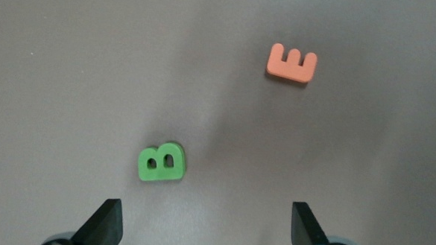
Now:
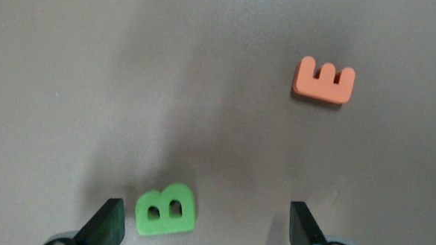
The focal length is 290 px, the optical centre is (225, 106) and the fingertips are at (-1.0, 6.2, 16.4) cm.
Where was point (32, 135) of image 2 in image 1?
[63, 102]
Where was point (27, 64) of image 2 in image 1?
[61, 48]
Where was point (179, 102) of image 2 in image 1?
[174, 78]
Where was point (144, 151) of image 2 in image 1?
[146, 117]
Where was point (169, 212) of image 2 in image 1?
[164, 163]
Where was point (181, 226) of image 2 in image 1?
[173, 175]
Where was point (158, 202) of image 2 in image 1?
[155, 155]
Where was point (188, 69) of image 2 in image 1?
[181, 53]
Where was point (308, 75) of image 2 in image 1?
[278, 58]
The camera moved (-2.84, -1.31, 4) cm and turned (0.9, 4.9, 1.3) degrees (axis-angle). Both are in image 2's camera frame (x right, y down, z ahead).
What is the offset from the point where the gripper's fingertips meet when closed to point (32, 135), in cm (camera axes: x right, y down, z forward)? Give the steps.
In image 1: (63, 102)
Lens distortion: small
Corrected for the turn = (63, 102) rotated by (-0.9, -4.9, -1.3) degrees = (29, 111)
Disparity in y = 111 - 135 = -24 px
Pixels from centre = 111 - 106 = 5 px
Depth = (focal length × move down - pixels from centre × move ahead) / disparity = (290 × (-1.31) - 5 × 4) / (-24) = (-379.9 - 20) / (-24) = -399.9 / (-24) = 16.7 cm
Right of the camera = (x - centre x) × depth / focal length = (32 - 225) × 16.7 / 290 = -11.1 cm
Down from the camera = (y - centre y) × depth / focal length = (135 - 106) × 16.7 / 290 = 1.7 cm
Offset = (right, down, depth) - fingertips = (-11.1, 1.7, 16.7) - (-1.0, 6.2, 16.4) = (-10.1, -4.5, 0.3) cm
Between the fingers? no
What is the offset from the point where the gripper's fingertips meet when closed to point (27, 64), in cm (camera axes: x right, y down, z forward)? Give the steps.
In image 1: (61, 48)
Lens distortion: small
Corrected for the turn = (61, 48) rotated by (-0.9, -4.9, -1.3) degrees = (26, 54)
Disparity in y = 54 - 64 = -10 px
Pixels from centre = 54 - 106 = -52 px
Depth = (focal length × move down - pixels from centre × move ahead) / disparity = (290 × (-1.31) - (-52) × 4) / (-10) = (-379.9 - (-208)) / (-10) = -171.9 / (-10) = 17.2 cm
Right of the camera ≈ -11.9 cm
Down from the camera ≈ -2.5 cm
Offset = (right, down, depth) - fingertips = (-11.9, -2.5, 17.2) - (-1.0, 6.2, 16.4) = (-10.9, -8.7, 0.8) cm
Between the fingers? no
